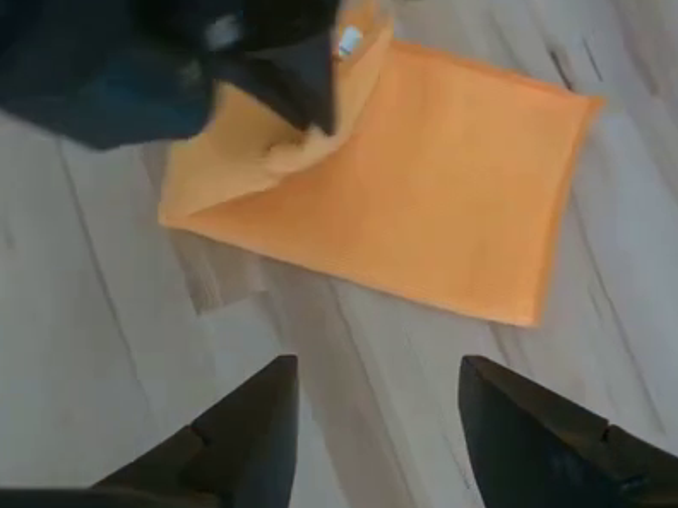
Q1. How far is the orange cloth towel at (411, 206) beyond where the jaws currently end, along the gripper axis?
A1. approx. 8.9 inches

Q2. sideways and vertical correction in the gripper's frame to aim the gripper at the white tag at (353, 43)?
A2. right 0.1 inches and up 2.7 inches

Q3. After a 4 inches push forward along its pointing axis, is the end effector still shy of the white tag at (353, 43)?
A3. yes

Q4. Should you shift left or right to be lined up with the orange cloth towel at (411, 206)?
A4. right

